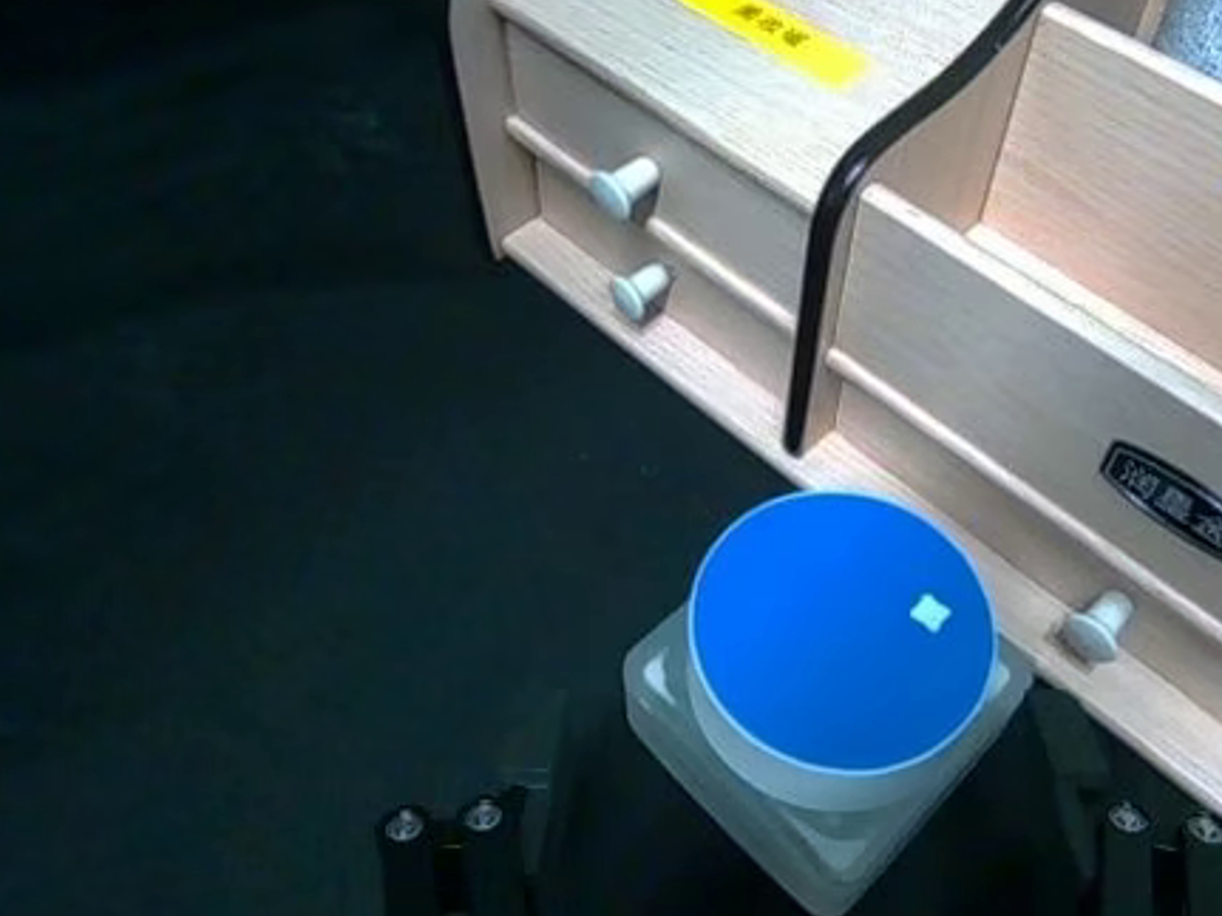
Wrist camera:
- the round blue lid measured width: 2.0 inches.
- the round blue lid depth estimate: 7.5 inches.
